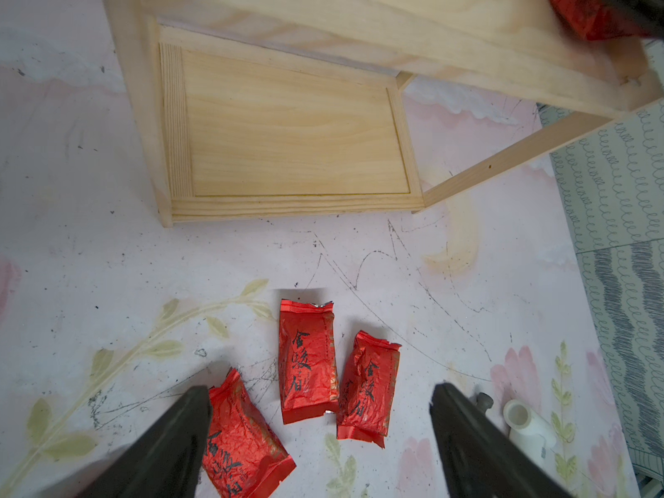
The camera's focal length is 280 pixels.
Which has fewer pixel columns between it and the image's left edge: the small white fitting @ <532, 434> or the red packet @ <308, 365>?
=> the red packet
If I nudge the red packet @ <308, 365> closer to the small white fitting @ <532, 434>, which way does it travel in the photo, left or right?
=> right
